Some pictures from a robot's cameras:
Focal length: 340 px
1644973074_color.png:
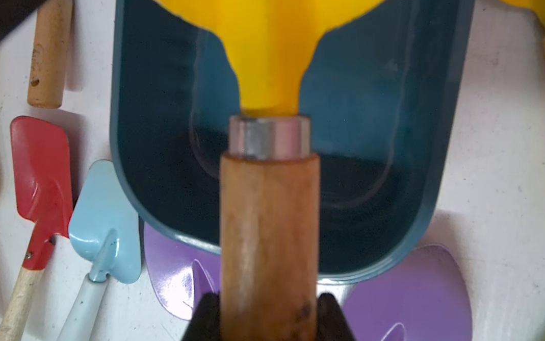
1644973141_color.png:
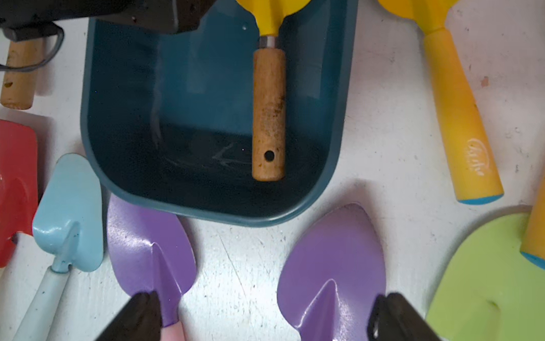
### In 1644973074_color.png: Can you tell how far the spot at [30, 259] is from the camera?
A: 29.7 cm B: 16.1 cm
A

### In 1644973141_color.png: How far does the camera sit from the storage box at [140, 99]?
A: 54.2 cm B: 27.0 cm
B

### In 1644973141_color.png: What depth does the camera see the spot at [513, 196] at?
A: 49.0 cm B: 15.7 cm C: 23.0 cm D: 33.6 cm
C

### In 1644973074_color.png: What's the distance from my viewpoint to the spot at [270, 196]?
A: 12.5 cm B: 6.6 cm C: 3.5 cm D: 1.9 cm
B

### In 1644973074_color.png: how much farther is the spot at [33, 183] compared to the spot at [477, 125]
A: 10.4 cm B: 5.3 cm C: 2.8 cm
A

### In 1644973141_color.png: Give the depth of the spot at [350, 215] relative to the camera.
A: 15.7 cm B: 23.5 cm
B

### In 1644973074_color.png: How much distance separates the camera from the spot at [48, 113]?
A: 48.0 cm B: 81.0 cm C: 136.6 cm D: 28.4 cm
D

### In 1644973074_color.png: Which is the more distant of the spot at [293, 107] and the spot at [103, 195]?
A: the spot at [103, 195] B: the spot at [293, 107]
A

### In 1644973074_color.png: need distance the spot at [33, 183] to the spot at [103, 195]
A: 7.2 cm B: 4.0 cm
A

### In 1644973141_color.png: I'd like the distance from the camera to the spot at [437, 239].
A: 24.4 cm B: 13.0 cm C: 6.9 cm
A

